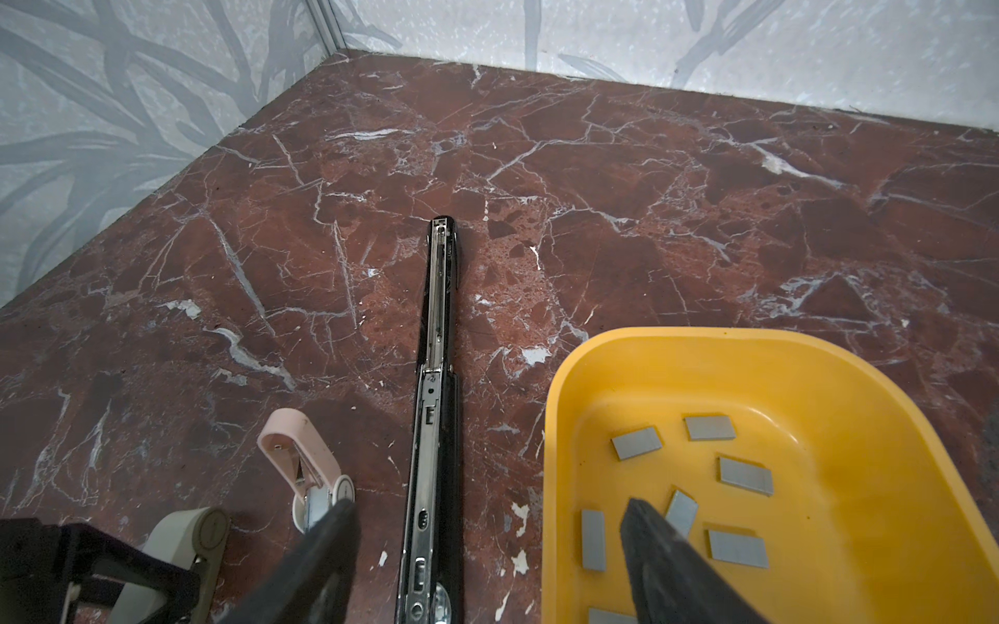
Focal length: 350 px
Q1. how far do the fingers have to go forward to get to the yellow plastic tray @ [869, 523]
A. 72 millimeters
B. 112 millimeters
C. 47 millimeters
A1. C.

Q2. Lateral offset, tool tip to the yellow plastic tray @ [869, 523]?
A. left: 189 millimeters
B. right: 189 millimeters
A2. B.

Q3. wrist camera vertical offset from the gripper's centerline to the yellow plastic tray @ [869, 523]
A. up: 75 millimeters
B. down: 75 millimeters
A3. B.

